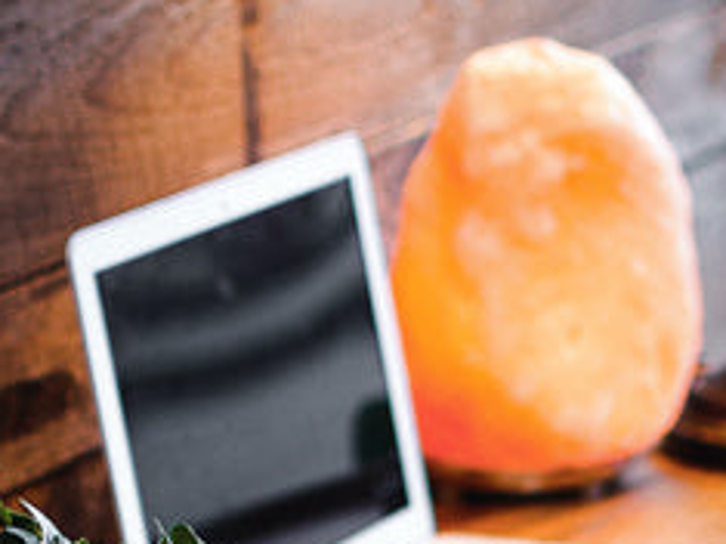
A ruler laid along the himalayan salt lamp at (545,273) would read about 0.7 ft.
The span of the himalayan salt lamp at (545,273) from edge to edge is 0.5 ft.
